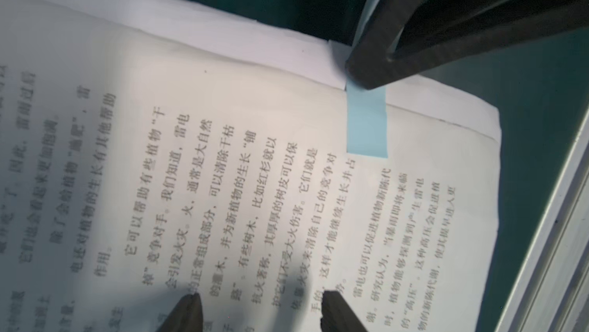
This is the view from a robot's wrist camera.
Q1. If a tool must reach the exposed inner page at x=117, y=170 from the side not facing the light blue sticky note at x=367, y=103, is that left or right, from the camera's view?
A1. left

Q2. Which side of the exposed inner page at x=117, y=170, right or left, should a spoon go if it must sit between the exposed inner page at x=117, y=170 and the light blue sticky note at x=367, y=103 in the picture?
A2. right

